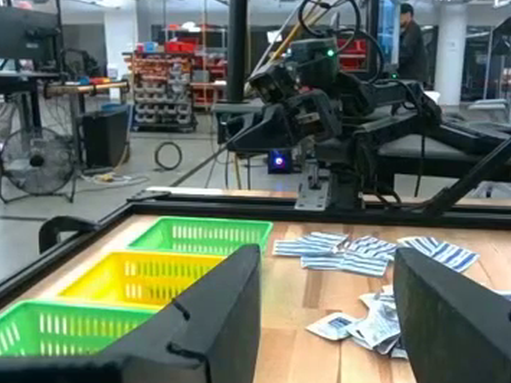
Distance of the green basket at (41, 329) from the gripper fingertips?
360 mm from the fingertips.
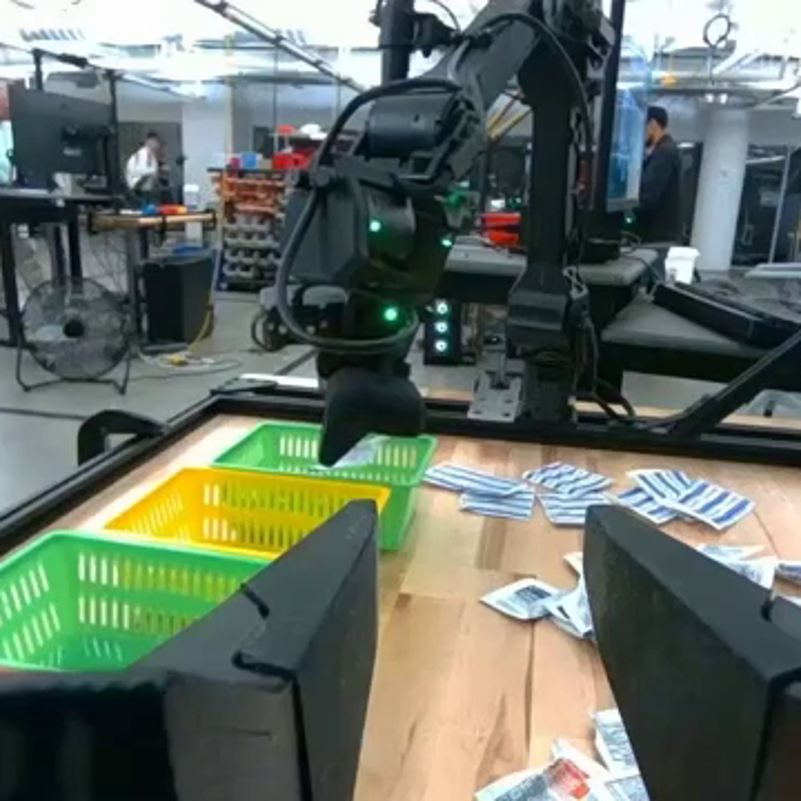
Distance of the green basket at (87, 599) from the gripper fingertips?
351 mm from the fingertips.
